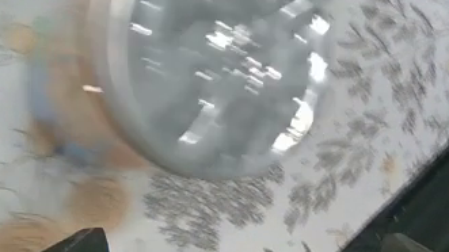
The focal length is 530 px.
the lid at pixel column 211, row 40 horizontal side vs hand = left
